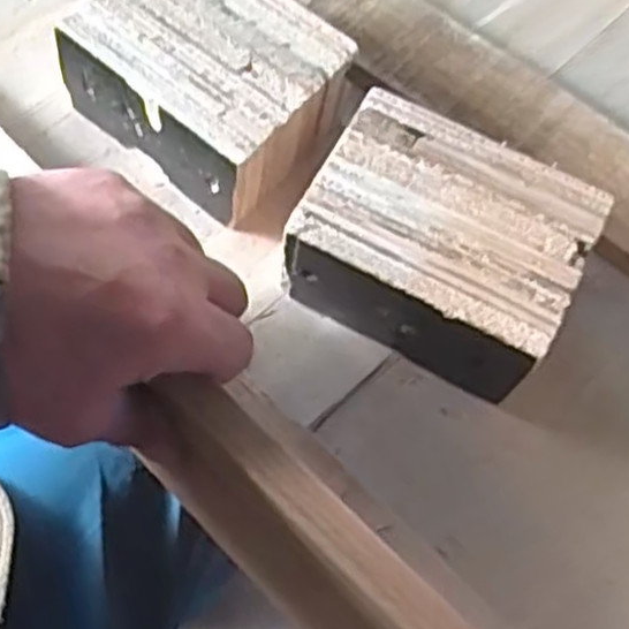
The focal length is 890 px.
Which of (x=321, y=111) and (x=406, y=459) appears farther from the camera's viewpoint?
(x=321, y=111)

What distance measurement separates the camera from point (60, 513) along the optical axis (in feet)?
1.475

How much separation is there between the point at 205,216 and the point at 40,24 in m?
0.162

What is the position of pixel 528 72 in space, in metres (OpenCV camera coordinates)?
(0.116, -0.133, 0.511)

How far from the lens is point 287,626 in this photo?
3.201ft

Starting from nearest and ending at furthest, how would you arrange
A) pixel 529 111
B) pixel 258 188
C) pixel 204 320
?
pixel 204 320
pixel 258 188
pixel 529 111

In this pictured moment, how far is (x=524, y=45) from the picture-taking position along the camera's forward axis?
0.532 metres

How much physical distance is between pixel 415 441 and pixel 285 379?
0.216 feet

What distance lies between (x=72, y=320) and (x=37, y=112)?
0.219 meters

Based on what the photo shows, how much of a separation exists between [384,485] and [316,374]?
0.061 metres

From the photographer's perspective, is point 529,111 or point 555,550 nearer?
point 555,550

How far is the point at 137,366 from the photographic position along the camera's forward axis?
31.1 centimetres

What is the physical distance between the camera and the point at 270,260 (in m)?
0.448

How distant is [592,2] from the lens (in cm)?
56.3

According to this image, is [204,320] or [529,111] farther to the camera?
[529,111]

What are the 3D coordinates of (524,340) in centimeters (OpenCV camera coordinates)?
(8.5, 1.1, 37.9)

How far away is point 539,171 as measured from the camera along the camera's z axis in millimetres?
419

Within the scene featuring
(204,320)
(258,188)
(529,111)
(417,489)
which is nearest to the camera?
(204,320)

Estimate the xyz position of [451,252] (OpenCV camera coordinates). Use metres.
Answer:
(0.057, -0.026, 0.395)

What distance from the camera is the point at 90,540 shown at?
1.490ft

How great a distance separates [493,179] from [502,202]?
0.48 inches

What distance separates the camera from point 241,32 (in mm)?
433

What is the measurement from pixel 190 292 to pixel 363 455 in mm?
132
